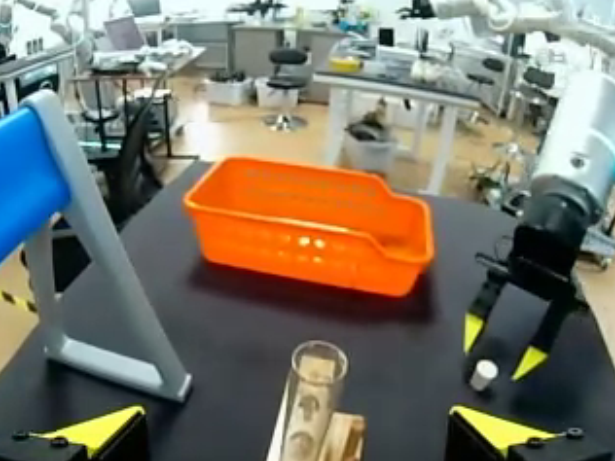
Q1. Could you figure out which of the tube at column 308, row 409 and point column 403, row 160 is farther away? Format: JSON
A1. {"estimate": "point column 403, row 160"}

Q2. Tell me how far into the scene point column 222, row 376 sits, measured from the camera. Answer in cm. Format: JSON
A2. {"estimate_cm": 37.2}

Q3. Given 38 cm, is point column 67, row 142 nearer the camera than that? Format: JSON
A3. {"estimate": true}

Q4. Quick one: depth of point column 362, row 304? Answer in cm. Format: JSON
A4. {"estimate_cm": 47.3}

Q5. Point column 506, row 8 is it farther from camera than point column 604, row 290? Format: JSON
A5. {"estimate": true}

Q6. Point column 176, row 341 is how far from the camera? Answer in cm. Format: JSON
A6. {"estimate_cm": 40.2}

